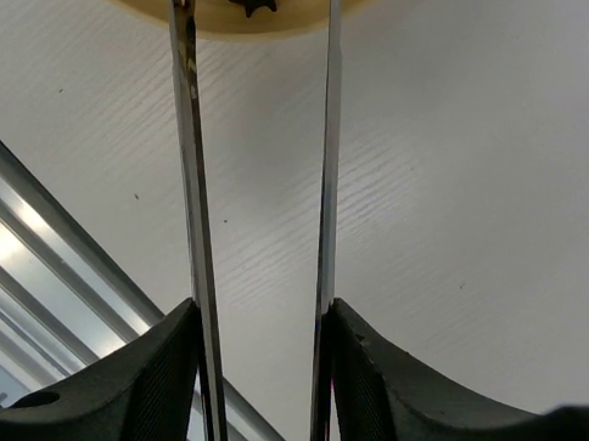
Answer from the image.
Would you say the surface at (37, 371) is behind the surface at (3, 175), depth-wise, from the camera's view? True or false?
true
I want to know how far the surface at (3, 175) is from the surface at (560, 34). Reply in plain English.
From the surface at (3, 175) to the surface at (560, 34) it is 27.7 centimeters.
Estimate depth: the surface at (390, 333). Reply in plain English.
The camera sees the surface at (390, 333) at a depth of 27.8 centimeters.
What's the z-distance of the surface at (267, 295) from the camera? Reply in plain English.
From the viewpoint of this photo, the surface at (267, 295) is 26.5 centimeters away.
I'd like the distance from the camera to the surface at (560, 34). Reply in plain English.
As far as I can tell, the surface at (560, 34) is 22.6 centimeters from the camera.
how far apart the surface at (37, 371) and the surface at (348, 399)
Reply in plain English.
The distance separating the surface at (37, 371) and the surface at (348, 399) is roughly 24.6 centimeters.
